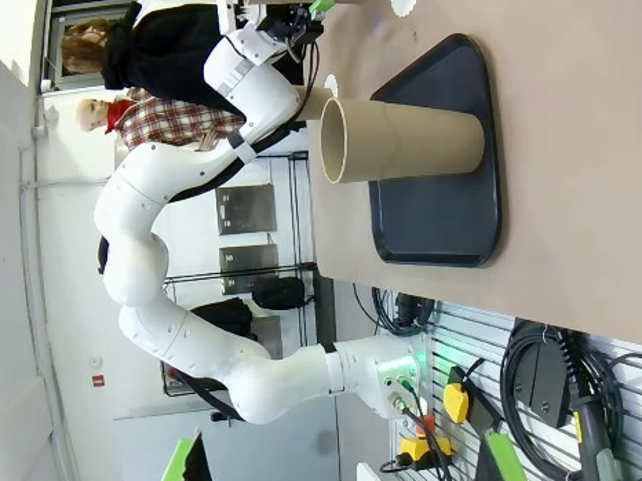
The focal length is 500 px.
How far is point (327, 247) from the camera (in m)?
1.090
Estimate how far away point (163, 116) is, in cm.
214.3
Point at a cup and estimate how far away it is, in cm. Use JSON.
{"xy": [375, 139], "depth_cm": 44.2}
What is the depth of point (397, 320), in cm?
103.3
